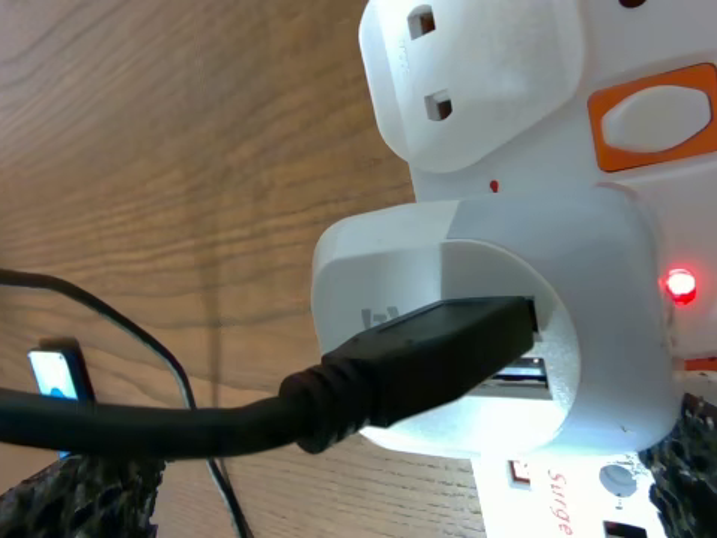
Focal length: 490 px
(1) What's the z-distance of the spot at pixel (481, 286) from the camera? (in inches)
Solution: Roughly 2.9 in
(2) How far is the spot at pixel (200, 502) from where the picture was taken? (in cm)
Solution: Roughly 27.4 cm
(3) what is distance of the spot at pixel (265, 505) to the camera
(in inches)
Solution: Roughly 9.2 in
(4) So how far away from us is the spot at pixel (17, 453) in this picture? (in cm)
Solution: Roughly 47.9 cm
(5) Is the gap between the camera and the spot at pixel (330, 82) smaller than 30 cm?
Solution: Yes
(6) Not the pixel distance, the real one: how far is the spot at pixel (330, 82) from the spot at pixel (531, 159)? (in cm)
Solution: Roughly 8.3 cm
